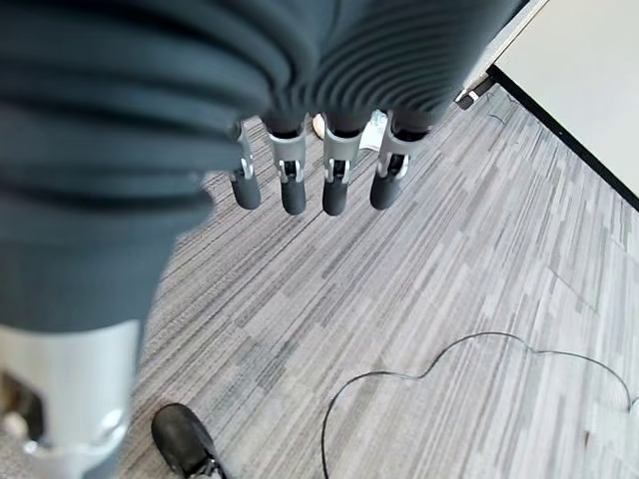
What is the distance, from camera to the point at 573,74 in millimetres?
1371

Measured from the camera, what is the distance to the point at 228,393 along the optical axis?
591mm

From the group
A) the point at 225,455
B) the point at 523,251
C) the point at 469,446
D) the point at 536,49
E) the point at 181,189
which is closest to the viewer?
the point at 181,189

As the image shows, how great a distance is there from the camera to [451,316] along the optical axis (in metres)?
0.858

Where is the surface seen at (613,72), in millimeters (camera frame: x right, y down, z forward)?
(1277, -755, 1275)

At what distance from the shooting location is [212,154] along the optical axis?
6.4cm

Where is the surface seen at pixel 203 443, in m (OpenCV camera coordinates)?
(-0.162, 0.303, 0.507)

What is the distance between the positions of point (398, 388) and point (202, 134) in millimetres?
781

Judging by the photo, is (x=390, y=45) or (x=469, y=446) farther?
(x=469, y=446)

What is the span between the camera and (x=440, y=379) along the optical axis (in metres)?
0.776

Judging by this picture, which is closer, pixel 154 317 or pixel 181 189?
pixel 181 189

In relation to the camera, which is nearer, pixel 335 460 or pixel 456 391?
pixel 335 460

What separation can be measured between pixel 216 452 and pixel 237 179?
22.50 inches

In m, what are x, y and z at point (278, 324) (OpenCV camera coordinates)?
(-0.057, 0.151, 0.676)

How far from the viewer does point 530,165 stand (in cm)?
130.7

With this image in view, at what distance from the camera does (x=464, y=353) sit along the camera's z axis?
0.828m

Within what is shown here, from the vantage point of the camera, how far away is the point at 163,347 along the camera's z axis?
58.1 centimetres

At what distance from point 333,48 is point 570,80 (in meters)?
1.908

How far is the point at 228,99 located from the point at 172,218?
2.5 centimetres

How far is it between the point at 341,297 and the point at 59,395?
0.722 meters

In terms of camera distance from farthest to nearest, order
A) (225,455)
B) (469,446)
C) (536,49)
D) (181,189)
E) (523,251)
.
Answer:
1. (536,49)
2. (523,251)
3. (469,446)
4. (225,455)
5. (181,189)

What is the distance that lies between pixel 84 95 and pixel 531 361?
1.121 meters

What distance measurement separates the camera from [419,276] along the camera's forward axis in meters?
0.877
